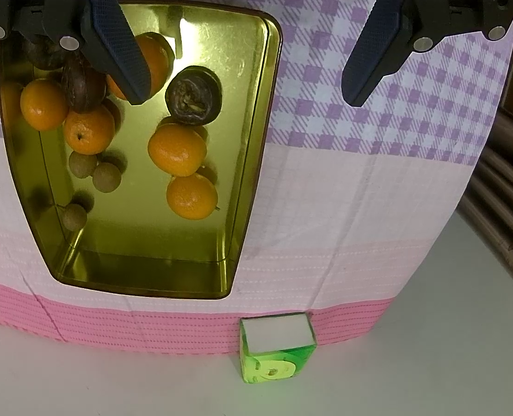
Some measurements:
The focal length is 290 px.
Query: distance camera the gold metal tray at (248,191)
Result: 195mm
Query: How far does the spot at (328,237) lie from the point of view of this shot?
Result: 295mm
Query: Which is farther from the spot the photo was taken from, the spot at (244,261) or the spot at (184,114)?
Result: the spot at (244,261)
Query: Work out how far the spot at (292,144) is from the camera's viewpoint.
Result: 220mm
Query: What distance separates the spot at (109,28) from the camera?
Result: 67mm
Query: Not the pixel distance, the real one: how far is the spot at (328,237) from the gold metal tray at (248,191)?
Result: 136mm
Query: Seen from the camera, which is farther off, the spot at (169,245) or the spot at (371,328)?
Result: the spot at (371,328)
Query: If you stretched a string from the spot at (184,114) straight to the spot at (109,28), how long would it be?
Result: 105mm
